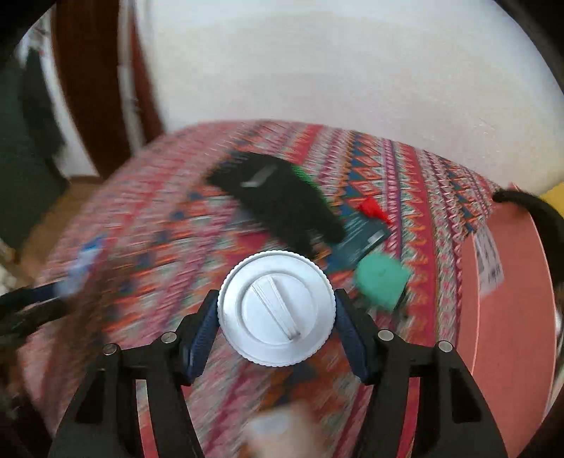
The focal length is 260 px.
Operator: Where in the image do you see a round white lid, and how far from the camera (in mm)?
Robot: (277,308), 94mm
